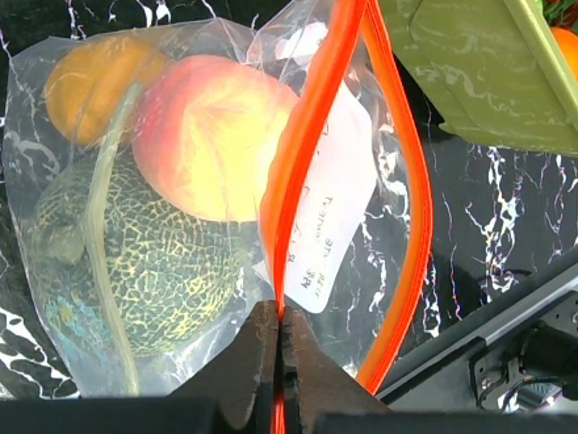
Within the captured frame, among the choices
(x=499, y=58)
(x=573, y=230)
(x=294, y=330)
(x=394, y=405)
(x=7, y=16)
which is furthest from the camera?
(x=573, y=230)

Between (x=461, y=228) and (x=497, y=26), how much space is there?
0.851 ft

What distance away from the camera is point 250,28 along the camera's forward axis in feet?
1.254

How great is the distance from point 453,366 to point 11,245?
451mm

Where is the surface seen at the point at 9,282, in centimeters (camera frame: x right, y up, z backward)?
(-18.1, -4.2, -32.8)

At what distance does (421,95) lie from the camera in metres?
0.476

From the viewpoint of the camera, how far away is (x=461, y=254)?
0.539 meters

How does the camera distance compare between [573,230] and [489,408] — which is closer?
[489,408]

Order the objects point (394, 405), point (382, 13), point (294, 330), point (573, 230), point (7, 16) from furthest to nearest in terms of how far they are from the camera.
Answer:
point (573, 230)
point (394, 405)
point (382, 13)
point (7, 16)
point (294, 330)

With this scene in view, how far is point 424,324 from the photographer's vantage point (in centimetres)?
52.8

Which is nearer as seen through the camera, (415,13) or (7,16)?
(7,16)

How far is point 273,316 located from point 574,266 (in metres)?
0.642

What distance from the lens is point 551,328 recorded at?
59.7 cm

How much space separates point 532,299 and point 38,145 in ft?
1.827

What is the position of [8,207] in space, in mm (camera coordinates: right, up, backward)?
(-177, 6, -322)

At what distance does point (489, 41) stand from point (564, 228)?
1.267 feet

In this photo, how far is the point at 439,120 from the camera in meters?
0.493

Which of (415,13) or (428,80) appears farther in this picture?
(428,80)

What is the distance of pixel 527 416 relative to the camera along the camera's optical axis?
0.112 ft

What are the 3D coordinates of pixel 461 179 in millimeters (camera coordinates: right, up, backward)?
(175, 37, -521)

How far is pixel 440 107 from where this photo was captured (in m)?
0.447

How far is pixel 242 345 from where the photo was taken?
4.22 inches

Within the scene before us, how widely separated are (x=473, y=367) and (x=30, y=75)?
51.0 centimetres
